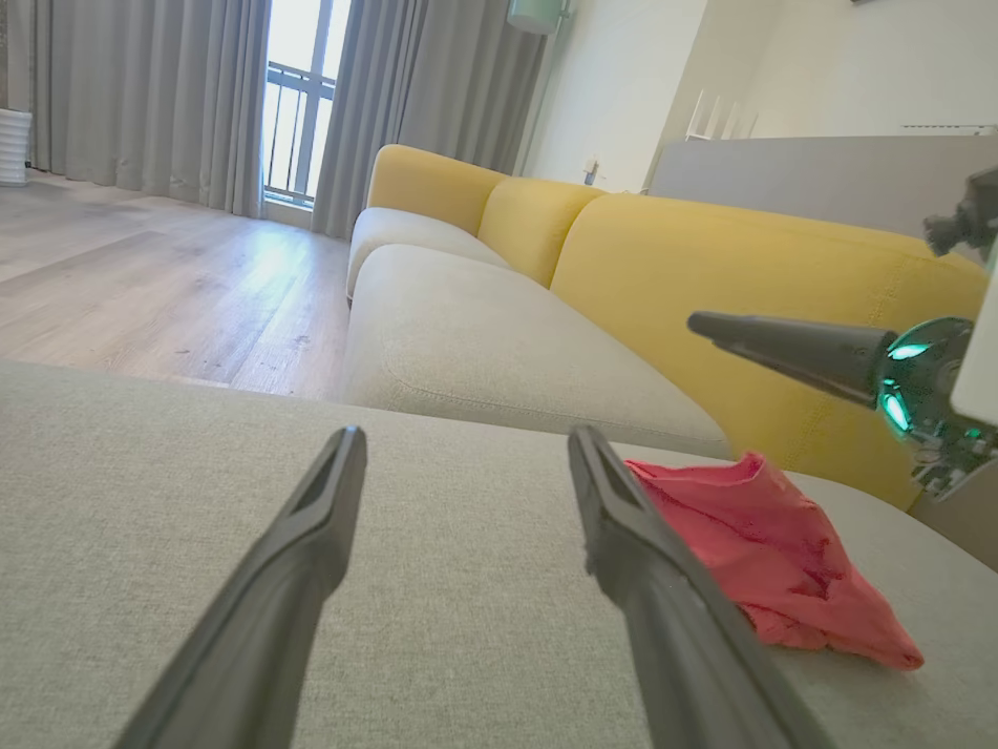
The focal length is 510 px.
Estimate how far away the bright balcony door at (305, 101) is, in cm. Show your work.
True span: about 44.0 cm
Edge pixels: (264, 95), (332, 106)
Span in the image = sqrt((332 - 264)^2 + (106 - 95)^2) = 69 px
Distance = focal length * true span / span in the image = 510 * 44.0 / 69 = 325.2 cm
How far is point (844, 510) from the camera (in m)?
0.52
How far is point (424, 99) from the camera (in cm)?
333.9
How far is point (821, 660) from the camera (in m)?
0.29
